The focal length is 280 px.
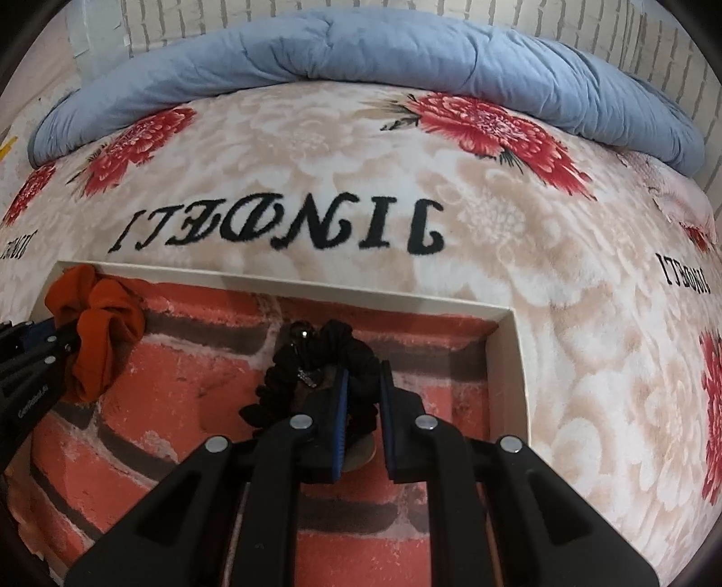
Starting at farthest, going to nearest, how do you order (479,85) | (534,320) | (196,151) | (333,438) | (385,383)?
(479,85) → (196,151) → (534,320) → (385,383) → (333,438)

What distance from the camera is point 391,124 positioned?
0.902ft

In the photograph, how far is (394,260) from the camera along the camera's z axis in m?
0.171

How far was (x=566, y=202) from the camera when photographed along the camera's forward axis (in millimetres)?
214

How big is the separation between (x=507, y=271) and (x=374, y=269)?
0.301 feet

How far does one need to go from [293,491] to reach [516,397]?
0.100m

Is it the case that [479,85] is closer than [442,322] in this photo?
No

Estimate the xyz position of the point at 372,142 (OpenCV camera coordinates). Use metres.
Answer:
(0.010, -0.151, 0.244)

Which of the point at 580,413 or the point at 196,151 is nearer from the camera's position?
the point at 580,413

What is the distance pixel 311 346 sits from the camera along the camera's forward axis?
12.2cm

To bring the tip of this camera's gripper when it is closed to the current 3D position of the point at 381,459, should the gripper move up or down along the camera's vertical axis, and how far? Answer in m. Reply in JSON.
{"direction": "down", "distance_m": 0.038}

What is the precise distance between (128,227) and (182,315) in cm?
13.7

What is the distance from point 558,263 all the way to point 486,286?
0.069 m

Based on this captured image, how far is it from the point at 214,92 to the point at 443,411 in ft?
1.905

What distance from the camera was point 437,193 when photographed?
0.672ft

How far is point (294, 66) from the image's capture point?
0.335 metres

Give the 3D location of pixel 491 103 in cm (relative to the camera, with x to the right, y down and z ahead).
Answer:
(22.9, -34.1, 36.5)

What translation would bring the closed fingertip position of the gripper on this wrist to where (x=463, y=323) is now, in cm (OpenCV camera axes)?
(4.9, -2.3, 0.2)

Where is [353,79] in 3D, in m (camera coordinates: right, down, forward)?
(-0.015, -0.362, 0.360)

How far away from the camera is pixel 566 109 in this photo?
31.8cm

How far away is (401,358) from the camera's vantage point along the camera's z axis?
0.137m

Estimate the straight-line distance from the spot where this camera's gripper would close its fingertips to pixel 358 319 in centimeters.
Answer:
2.6

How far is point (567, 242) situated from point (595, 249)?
4.4cm

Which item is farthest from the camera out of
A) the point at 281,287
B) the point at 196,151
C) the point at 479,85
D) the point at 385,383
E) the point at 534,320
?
the point at 479,85

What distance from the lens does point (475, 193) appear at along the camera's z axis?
0.677 ft

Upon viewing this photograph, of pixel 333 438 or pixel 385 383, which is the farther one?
pixel 385 383

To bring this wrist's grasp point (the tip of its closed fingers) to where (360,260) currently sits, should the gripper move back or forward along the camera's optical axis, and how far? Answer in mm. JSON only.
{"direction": "forward", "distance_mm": 40}
